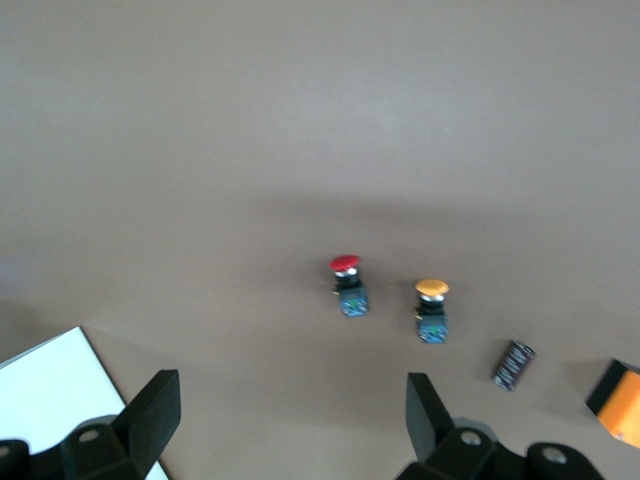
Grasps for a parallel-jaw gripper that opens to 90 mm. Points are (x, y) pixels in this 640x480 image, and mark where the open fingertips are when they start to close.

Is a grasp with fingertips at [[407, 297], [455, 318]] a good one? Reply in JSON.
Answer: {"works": true}

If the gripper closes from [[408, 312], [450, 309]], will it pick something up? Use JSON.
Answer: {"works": true}

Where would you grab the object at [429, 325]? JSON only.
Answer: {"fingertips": [[407, 308], [451, 308]]}

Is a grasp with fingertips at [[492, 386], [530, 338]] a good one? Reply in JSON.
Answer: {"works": true}

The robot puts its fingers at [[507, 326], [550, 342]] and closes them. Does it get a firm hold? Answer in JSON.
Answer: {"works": false, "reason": "misses"}

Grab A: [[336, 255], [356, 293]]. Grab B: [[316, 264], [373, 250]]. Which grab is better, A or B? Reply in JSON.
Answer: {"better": "B", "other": "finger_hits_object"}

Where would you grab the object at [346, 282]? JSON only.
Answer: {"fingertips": [[328, 288], [371, 279]]}

